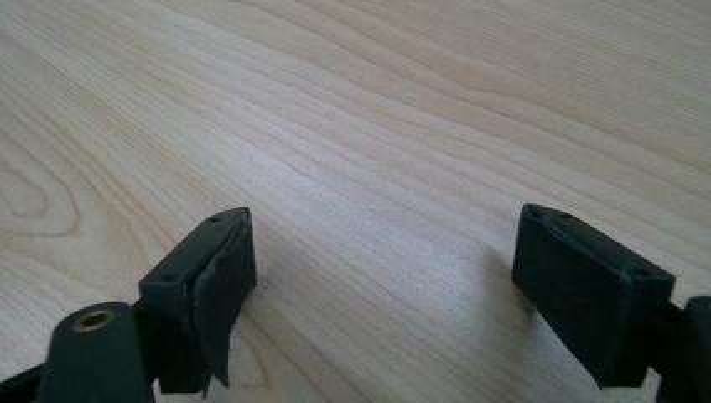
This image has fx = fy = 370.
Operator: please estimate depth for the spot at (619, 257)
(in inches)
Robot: Its depth is about 2.6 in.
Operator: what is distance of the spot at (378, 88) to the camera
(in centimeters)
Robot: Maybe 14.3 cm.
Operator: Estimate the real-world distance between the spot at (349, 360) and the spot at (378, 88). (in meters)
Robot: It's about 0.099 m.
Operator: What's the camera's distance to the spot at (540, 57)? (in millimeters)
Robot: It's about 152 mm away.
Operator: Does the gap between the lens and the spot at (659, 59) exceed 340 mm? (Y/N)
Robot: N
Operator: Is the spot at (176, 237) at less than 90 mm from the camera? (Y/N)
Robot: N
